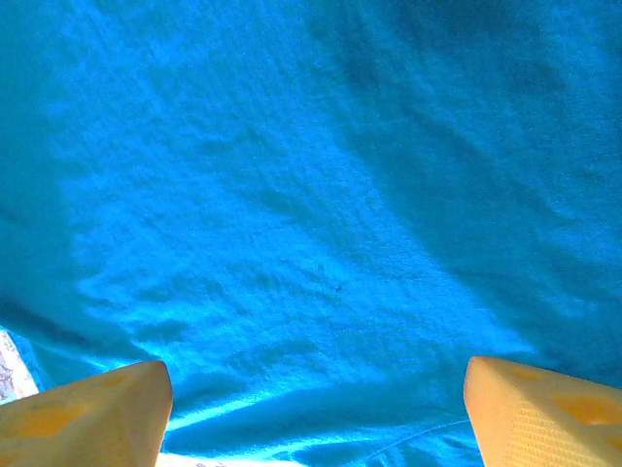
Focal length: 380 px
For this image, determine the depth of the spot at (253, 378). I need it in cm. 23.8
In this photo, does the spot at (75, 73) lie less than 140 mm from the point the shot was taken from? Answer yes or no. no
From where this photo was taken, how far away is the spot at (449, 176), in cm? 14.9
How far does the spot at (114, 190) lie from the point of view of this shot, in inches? 10.0
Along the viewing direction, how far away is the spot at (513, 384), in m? 0.074
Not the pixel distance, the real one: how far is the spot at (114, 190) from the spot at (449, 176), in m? 0.216
